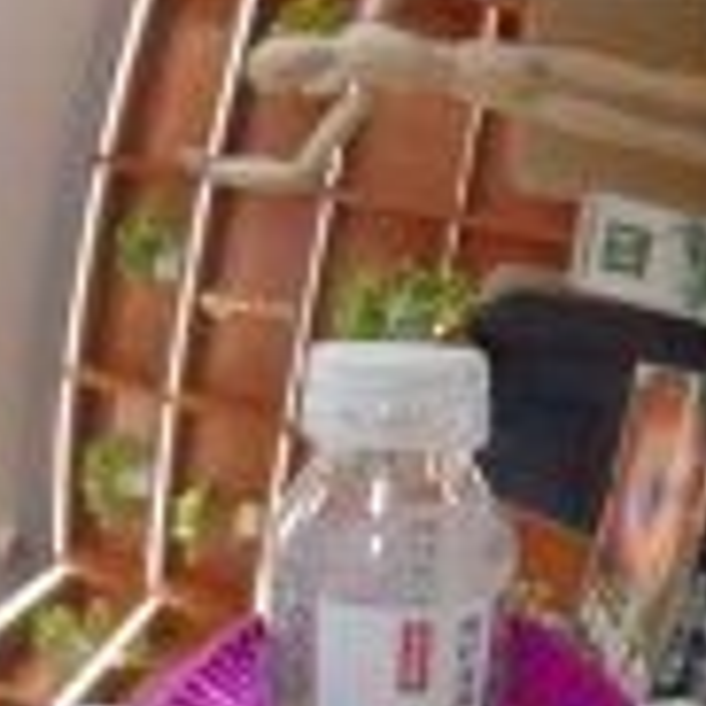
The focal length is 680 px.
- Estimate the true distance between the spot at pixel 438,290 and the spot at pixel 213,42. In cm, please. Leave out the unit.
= 132.4
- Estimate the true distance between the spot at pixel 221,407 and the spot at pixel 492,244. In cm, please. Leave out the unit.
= 113.8
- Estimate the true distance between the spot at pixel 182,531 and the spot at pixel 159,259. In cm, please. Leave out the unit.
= 101.6
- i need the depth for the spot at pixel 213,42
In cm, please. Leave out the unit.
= 241.8
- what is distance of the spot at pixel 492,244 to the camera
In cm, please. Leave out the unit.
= 235.1
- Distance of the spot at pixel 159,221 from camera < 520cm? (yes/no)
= yes
